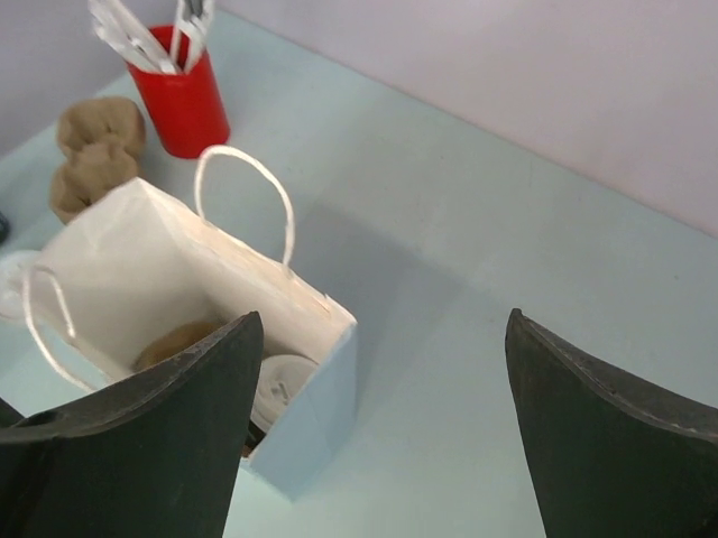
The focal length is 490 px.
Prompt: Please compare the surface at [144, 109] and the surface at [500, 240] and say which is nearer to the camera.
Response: the surface at [500, 240]

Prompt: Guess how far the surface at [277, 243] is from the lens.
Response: 67.3 centimetres

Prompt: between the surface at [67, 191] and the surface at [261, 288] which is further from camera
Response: the surface at [67, 191]

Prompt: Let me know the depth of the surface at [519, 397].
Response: 13.0 centimetres

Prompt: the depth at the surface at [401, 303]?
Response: 62.7 centimetres

